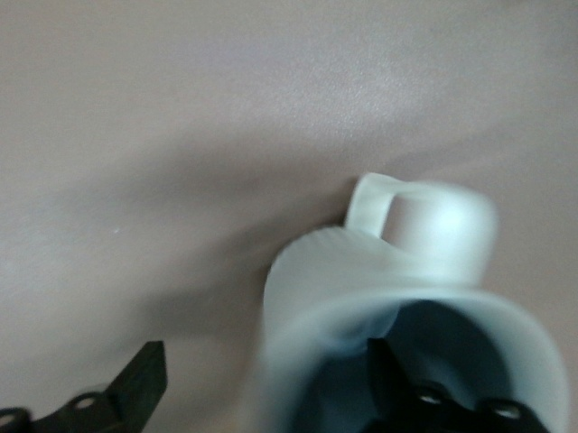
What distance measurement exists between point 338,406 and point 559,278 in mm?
145

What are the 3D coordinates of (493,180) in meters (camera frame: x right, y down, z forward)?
(0.110, -0.020, 0.188)

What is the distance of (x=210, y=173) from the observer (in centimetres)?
19.0

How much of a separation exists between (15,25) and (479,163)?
0.25 m

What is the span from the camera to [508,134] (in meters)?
0.18

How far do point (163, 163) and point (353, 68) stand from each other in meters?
0.11

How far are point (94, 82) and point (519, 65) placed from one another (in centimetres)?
22.1

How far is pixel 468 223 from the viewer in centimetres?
19.4

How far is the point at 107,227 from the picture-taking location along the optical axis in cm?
19.6

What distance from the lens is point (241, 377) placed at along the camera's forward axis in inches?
8.44

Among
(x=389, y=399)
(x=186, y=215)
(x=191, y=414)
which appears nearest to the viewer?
(x=389, y=399)

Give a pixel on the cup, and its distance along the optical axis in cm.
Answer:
(361,271), 18.2 cm

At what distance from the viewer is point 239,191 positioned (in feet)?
0.63

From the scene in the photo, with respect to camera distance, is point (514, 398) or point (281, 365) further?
point (514, 398)

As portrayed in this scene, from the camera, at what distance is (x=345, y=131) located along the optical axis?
0.606ft

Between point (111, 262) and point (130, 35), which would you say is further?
point (111, 262)

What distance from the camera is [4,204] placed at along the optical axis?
195mm

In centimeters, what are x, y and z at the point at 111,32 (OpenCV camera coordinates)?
(-9.3, -9.6, 17.8)
